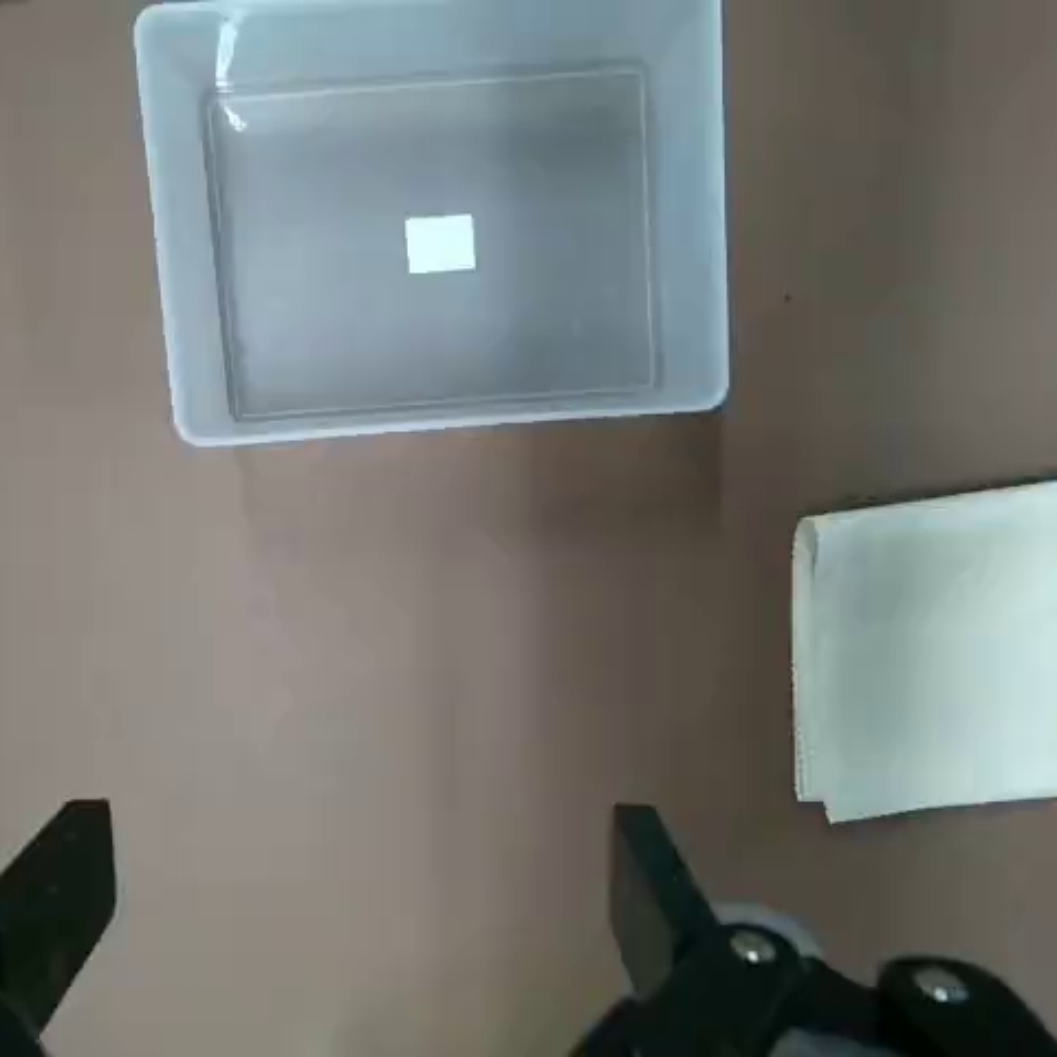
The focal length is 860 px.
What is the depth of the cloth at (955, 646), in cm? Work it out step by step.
True size ≈ 22.5 cm
Edge pixels: (940, 501), (973, 803)
Size in pixels = √((973 - 940)² + (803 - 501)²) = 304 px
Distance = focal length · true size / size in pixels = 860 · 22.5 / 304 = 63.7 cm
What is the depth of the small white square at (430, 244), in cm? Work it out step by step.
True size ≈ 4.6 cm
Edge pixels: (406, 246), (474, 242)
Size in pixels = √((474 - 406)² + (246 - 242)²) = 68 px
Distance = focal length · true size / size in pixels = 860 · 4.6 / 68 = 58.2 cm
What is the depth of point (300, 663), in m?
0.618
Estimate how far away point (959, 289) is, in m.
0.581
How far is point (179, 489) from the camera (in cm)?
60.1
